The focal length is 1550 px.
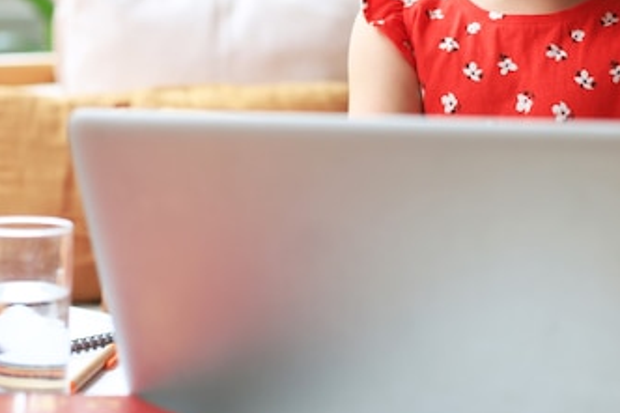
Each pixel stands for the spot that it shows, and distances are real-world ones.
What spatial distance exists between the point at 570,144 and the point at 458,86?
0.61 m

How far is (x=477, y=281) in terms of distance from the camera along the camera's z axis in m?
0.84

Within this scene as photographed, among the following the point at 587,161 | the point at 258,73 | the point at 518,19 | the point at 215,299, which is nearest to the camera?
the point at 587,161

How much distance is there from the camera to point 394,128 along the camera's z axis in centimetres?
81

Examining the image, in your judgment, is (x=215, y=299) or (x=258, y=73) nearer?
(x=215, y=299)

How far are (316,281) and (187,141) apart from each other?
0.11 m

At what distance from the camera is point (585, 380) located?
0.84 m

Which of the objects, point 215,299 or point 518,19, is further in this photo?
point 518,19

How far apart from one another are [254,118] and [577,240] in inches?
7.3

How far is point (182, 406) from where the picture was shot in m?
0.96

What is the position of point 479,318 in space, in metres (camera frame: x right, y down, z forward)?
(0.09, 0.06, 0.85)

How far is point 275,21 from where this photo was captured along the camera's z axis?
7.51ft

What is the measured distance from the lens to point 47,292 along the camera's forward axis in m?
1.10

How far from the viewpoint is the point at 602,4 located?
1.36 meters

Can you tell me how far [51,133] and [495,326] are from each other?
1.31 metres

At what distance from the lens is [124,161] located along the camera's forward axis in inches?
34.5

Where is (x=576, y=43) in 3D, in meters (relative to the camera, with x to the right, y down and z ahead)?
(0.23, -0.14, 1.34)

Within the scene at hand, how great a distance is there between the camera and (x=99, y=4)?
2.37 m

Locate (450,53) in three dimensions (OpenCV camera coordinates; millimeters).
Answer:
(126, -137, 1381)

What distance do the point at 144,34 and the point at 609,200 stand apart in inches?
63.8

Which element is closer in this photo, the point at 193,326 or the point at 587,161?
the point at 587,161

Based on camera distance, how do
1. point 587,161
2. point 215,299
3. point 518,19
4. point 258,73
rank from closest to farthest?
point 587,161 < point 215,299 < point 518,19 < point 258,73

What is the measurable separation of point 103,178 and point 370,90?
21.8 inches
